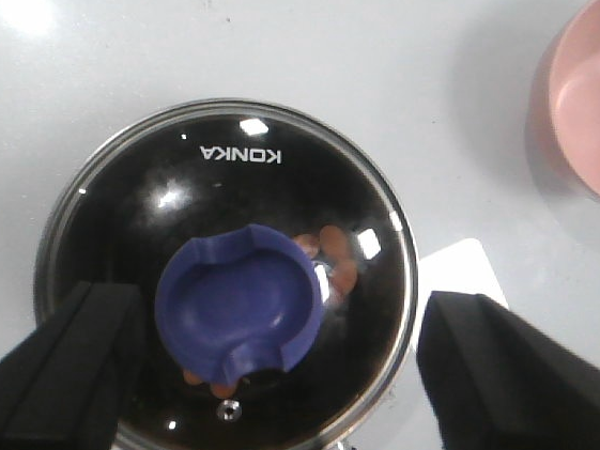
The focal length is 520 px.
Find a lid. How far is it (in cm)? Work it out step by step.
Location: (211, 168)
Opposite edges: (131, 126), (336, 441)
Size in the image = sqrt((336 - 131)^2 + (441 - 126)^2) = 376 px
True size ≈ 17.0 cm
Depth = focal length * true size / size in the image = 520 * 17.0 / 376 = 23.5 cm
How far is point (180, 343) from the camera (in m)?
0.184
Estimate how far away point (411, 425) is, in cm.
33.3
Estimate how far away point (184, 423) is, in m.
0.232
